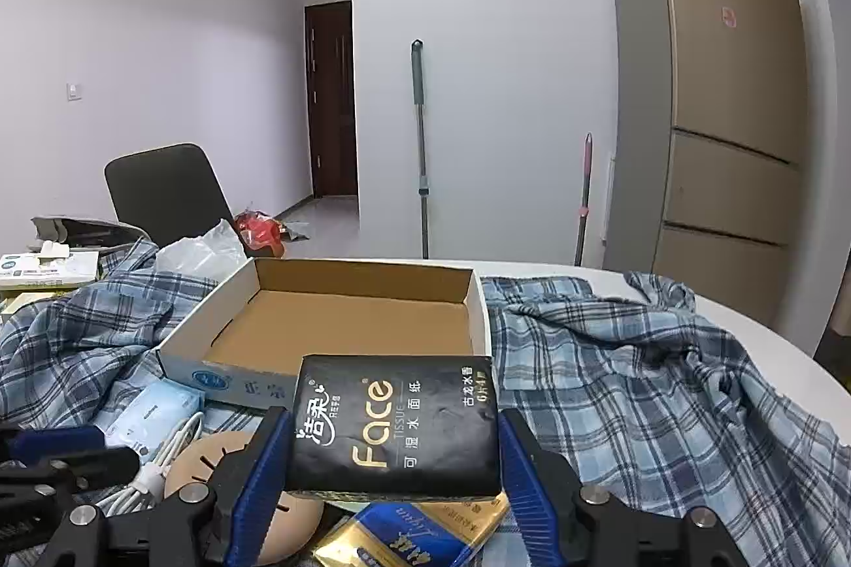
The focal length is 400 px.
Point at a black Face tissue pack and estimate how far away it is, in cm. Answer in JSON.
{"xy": [385, 427], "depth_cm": 11.2}
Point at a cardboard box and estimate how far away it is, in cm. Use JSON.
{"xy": [240, 347], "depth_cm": 34.2}
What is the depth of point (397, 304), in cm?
40.7
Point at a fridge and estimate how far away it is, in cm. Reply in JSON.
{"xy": [712, 126], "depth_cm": 68.4}
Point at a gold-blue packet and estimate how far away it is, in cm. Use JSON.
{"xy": [392, 556], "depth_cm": 15.5}
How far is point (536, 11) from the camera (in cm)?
102.9
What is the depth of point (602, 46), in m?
1.029
